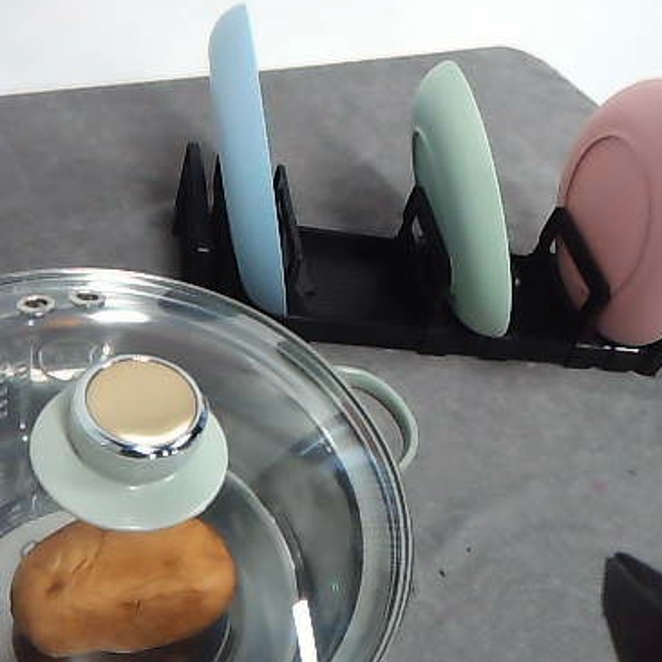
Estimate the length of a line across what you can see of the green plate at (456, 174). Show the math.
Real size ≈ 18.6 cm
Edges: (429, 72), (495, 336)
Size in pixels = √((495 - 429)² + (336 - 72)²) = 272 px
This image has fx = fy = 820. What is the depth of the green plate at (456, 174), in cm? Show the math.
Depth = focal length · real size / size in pixels = 820 · 18.6 / 272 = 56.1 cm
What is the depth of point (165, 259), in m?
0.629
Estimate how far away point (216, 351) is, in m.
0.402
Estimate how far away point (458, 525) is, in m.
0.538
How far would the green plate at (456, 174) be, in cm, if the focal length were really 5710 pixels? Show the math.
Depth = focal length · real size / size in pixels = 5710 · 18.6 / 272 = 390.5 cm
